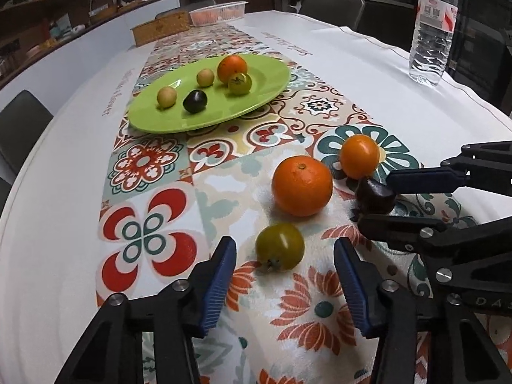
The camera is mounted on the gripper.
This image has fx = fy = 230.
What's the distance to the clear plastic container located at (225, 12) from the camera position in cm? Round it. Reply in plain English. About 73 cm.
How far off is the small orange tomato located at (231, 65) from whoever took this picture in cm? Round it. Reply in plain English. Approximately 25 cm.
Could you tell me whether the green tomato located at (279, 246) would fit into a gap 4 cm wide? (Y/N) Y
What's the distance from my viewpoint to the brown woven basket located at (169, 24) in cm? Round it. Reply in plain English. That's 70 cm.
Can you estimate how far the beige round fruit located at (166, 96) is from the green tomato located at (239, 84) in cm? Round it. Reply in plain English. Approximately 9 cm.
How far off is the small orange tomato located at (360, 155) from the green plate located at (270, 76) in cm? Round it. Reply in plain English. It comes to 18 cm.
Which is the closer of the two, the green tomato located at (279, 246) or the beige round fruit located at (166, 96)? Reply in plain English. I'd say the green tomato.
